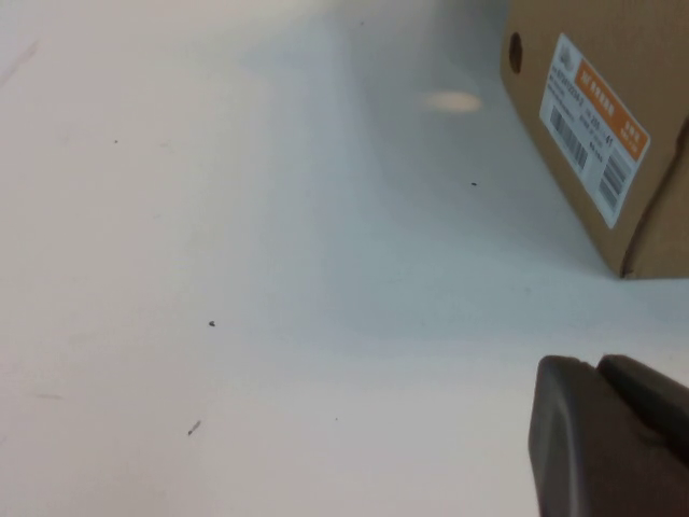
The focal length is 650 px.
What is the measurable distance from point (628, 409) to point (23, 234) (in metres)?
0.29

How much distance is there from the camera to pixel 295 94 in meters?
0.43

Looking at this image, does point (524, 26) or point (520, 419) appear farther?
point (524, 26)

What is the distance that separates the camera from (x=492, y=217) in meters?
0.34

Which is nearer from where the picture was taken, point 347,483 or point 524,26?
point 347,483

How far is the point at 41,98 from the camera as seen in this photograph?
1.323 ft

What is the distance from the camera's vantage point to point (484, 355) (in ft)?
0.89

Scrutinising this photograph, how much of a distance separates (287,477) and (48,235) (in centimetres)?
17.2

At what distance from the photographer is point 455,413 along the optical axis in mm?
250

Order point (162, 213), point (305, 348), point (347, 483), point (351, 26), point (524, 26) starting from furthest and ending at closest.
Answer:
1. point (351, 26)
2. point (524, 26)
3. point (162, 213)
4. point (305, 348)
5. point (347, 483)

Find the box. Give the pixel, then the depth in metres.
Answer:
(635,43), 0.282 metres

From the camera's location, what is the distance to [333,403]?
25.0 centimetres

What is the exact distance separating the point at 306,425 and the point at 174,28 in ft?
1.18

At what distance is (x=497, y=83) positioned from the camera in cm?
45.1

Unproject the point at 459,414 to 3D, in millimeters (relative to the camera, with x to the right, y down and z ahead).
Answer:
(45, 54, 249)

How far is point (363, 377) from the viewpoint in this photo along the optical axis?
0.851 feet

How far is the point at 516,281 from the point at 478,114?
155 mm

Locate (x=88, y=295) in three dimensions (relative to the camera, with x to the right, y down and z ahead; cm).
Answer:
(-10.9, 1.0, 28.5)
